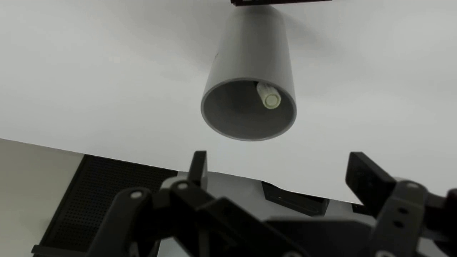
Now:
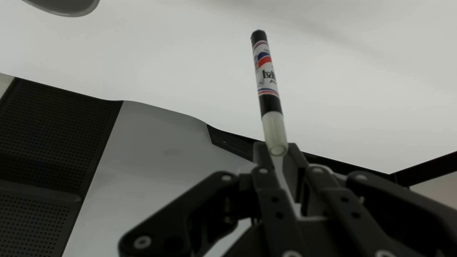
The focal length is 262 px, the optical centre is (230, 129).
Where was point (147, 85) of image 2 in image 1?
[228, 159]
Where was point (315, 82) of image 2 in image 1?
[392, 146]
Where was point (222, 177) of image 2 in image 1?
on the gripper
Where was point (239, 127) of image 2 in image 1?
[308, 187]
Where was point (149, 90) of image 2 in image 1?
[228, 163]
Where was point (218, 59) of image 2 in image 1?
[302, 135]
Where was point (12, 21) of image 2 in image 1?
[126, 121]
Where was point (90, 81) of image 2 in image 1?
[176, 159]
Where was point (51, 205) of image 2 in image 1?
out of view
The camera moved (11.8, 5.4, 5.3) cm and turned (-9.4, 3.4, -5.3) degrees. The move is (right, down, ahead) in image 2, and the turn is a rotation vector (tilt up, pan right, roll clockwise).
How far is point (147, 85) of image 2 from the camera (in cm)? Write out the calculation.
In image 1: (228, 159)
Lens distortion: small
With the camera's turn undone = (228, 159) rotated by (9.4, -3.4, 5.3) degrees = (212, 115)
Parallax in x = 212 - 147 = 65 px
Pixels from centre = 212 - 230 = -18 px
Depth = (focal length · move right - pixels from centre · move ahead) / parallax = (262 · 11.8 - (-18) · 5.3) / 65 = (3091.6 - (-95.4)) / 65 = 3187 / 65 = 49.0 cm
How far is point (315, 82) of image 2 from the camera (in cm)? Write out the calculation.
In image 1: (392, 146)
Lens distortion: small
With the camera's turn undone = (392, 146) rotated by (9.4, -3.4, 5.3) degrees = (371, 117)
Parallax in x = 371 - 315 = 56 px
Pixels from centre = 371 - 230 = 141 px
Depth = (focal length · move right - pixels from centre · move ahead) / parallax = (262 · 11.8 - 141 · 5.3) / 56 = (3091.6 - 747.3) / 56 = 2344.3 / 56 = 41.9 cm
